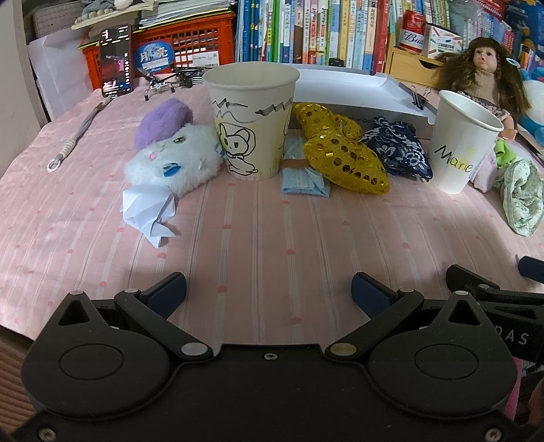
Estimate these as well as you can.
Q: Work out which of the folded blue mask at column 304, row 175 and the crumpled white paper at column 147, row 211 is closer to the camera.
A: crumpled white paper
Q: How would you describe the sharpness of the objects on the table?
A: Mostly sharp and clear
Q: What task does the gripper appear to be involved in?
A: Possibly handling or sorting tabletop objects
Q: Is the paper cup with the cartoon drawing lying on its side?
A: No, the cup with the cartoon drawing is standing upright.
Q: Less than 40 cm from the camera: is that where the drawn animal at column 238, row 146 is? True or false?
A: true
